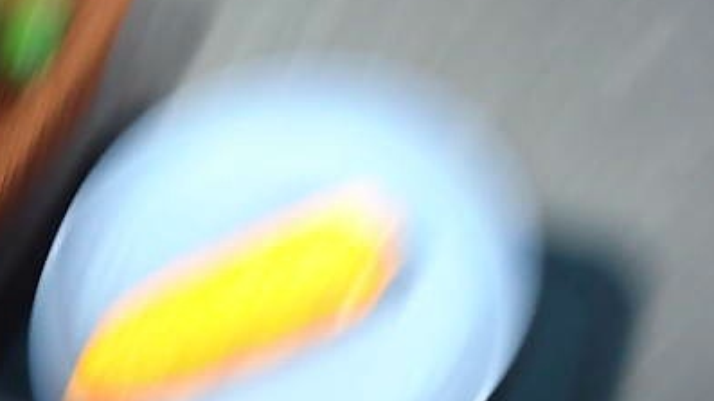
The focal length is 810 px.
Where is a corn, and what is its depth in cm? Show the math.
Position in the image: (247, 301)
Endpoints: (66, 387), (396, 231)
Size in the image = sqrt((396 - 66)**2 + (387 - 231)**2) = 365 px
True size ~ 14.6 cm
Depth = focal length * true size / size in the image = 810 * 14.6 / 365 = 32.4 cm
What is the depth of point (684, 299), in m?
0.338
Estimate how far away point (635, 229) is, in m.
0.357
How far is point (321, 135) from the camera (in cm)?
38.3
